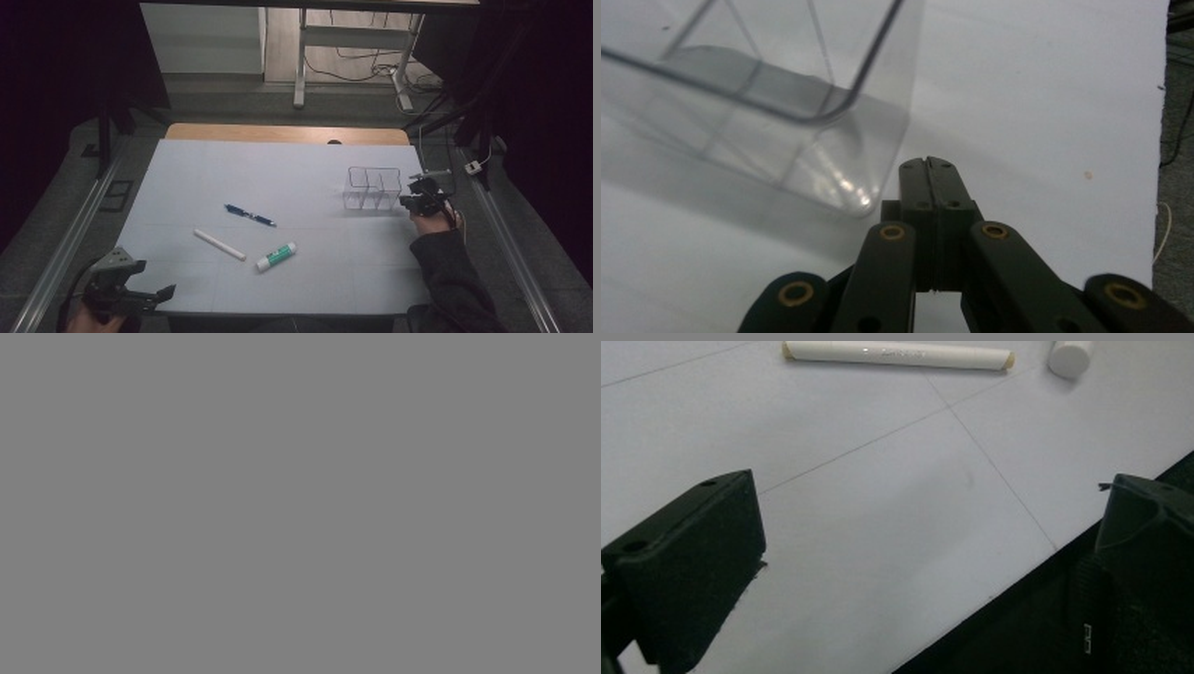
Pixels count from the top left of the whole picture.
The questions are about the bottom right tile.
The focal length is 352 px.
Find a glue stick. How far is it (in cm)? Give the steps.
Position in the image: (1073, 348)
Endpoints: (1053, 344), (1090, 354)
Size in the image = sqrt((1090 - 1053)^2 + (354 - 344)^2) = 38 px
Real size: about 2.5 cm
Distance from the camera = focal length * real size / size in the image = 352 * 2.5 / 38 = 23.2 cm
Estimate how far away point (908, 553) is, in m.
0.18
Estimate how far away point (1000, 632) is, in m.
0.24
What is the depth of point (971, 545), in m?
0.19
